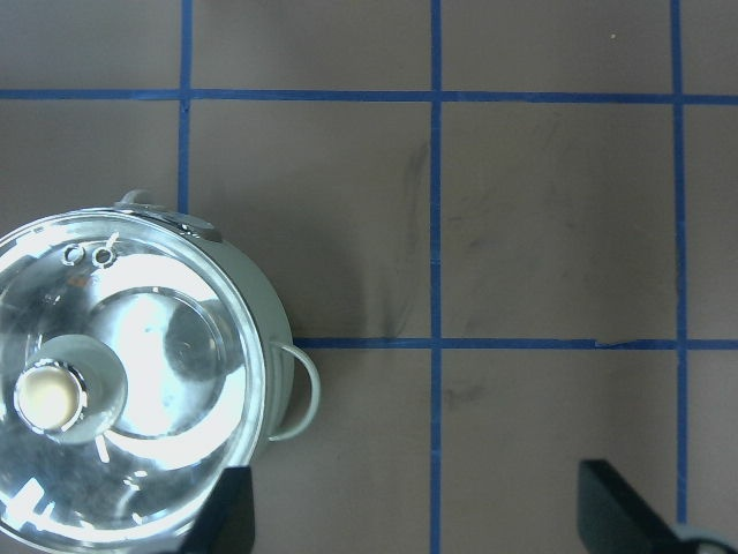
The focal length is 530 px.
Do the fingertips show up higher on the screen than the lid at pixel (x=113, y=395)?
no

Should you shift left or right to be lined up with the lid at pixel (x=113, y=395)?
left

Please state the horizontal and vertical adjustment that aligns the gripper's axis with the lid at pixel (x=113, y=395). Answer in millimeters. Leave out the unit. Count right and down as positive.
[-181, 36]

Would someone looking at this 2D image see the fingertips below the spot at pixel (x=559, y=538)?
no

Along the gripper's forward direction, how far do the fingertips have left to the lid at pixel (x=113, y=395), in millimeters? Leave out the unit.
185

